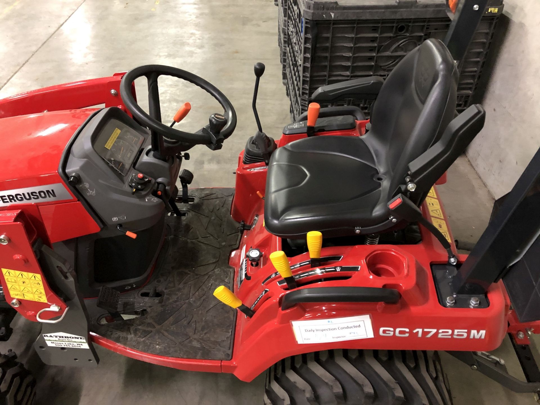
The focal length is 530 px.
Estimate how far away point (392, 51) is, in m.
2.363
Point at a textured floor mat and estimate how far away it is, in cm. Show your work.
Pixel: (183, 287)
Opposite edges: (154, 353), (230, 188)
Size in the image = sqrt((230 - 154)**2 + (353 - 188)**2) = 182 px
True size ~ 61.0 cm
Depth = focal length * true size / size in the image = 530 * 61.0 / 182 = 177.6 cm
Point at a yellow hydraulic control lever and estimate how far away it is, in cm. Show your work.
Pixel: (231, 300)
Opposite edges: (215, 289), (253, 315)
Size in the image = sqrt((253 - 215)**2 + (315 - 289)**2) = 46 px
True size ~ 12.3 cm
Depth = focal length * true size / size in the image = 530 * 12.3 / 46 = 141.7 cm
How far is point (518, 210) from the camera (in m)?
1.159
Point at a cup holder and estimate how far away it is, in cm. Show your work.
Pixel: (386, 264)
Opposite edges: (365, 261), (405, 267)
Size in the image = sqrt((405 - 365)**2 + (267 - 261)**2) = 40 px
True size ~ 10.9 cm
Depth = focal length * true size / size in the image = 530 * 10.9 / 40 = 144.4 cm
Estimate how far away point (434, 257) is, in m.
1.438
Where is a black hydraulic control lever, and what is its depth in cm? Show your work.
Pixel: (260, 135)
Opposite edges: (256, 63), (265, 163)
Size in the image = sqrt((265 - 256)**2 + (163 - 63)**2) = 100 px
True size ~ 36.9 cm
Depth = focal length * true size / size in the image = 530 * 36.9 / 100 = 195.6 cm
